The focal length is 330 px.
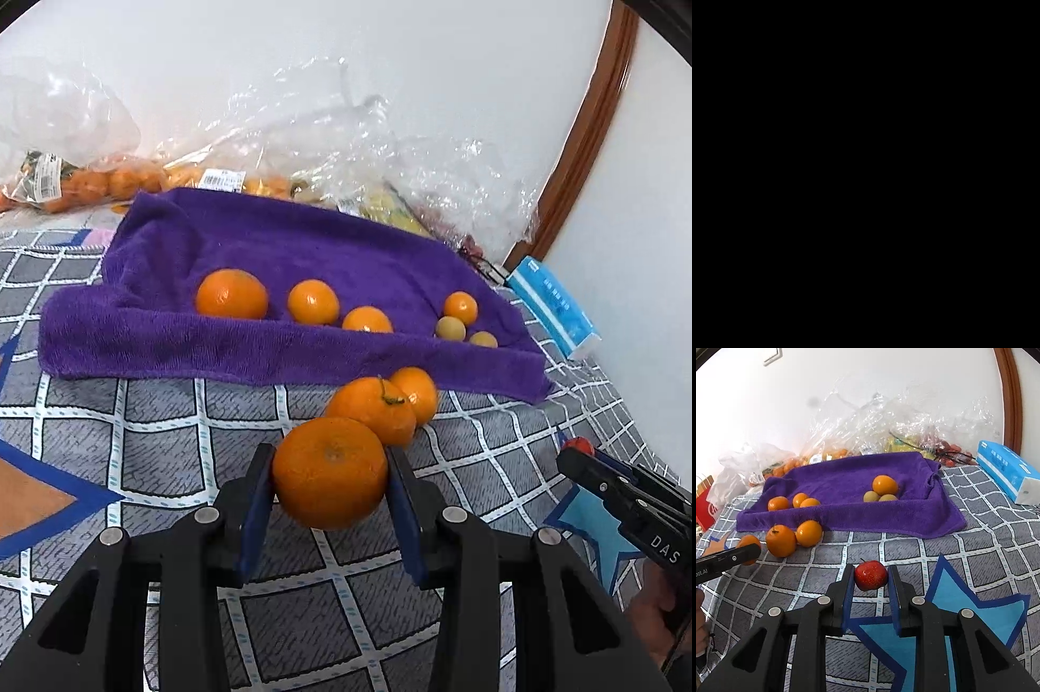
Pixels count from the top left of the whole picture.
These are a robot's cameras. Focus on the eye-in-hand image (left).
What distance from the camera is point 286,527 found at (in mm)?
116

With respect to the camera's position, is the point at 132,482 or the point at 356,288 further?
the point at 356,288

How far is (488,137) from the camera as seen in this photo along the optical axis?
1.561ft

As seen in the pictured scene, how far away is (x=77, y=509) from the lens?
80 mm

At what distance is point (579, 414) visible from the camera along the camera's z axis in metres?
0.265

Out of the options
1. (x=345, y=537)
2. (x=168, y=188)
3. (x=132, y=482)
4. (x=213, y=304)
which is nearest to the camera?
(x=132, y=482)

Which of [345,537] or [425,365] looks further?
[425,365]

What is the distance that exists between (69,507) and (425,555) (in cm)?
12.5

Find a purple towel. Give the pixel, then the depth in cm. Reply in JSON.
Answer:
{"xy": [282, 251], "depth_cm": 29.1}

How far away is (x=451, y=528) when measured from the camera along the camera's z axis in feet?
0.227

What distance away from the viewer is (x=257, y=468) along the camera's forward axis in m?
0.095

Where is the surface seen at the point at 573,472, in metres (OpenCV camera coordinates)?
(0.137, 0.072, 0.150)

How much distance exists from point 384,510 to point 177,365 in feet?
0.397

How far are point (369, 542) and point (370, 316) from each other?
0.422 ft

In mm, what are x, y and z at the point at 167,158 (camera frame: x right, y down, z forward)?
(-217, -242, 316)

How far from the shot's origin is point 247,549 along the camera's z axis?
65 millimetres

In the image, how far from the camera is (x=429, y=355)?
19.7 centimetres

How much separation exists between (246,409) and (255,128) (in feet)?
1.162
